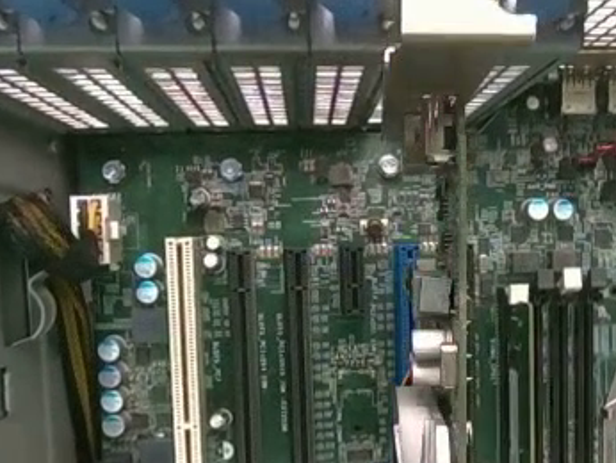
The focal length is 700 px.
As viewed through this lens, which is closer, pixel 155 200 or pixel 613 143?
pixel 613 143

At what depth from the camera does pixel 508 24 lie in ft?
0.394

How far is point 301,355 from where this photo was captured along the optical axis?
0.262 metres

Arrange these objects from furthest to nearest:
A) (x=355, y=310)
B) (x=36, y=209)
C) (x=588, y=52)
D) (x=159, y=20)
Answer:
(x=355, y=310), (x=588, y=52), (x=36, y=209), (x=159, y=20)

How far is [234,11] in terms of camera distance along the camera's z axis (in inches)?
5.93

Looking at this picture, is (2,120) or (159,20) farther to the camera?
(2,120)

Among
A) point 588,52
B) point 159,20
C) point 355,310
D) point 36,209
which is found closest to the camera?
point 159,20

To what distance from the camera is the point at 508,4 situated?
6.16 inches

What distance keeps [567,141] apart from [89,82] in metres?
0.174

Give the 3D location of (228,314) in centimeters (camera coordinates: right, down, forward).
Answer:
(-2.9, 3.1, 26.3)

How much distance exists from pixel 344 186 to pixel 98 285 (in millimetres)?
98

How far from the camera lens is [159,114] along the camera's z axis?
23.2 centimetres

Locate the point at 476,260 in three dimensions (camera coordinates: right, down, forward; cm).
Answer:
(6.5, 1.1, 26.6)

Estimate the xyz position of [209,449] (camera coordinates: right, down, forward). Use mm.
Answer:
(-37, 81, 261)

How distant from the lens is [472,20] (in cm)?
12.0

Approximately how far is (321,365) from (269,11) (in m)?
0.149

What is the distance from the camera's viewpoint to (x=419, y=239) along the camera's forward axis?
0.267 m

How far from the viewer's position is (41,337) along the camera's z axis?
238mm

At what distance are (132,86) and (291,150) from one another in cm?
8.6

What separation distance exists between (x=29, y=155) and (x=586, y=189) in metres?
0.199

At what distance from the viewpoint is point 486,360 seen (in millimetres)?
263

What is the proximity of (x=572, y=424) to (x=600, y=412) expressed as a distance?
0.041ft

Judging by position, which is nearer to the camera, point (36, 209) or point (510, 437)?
point (36, 209)
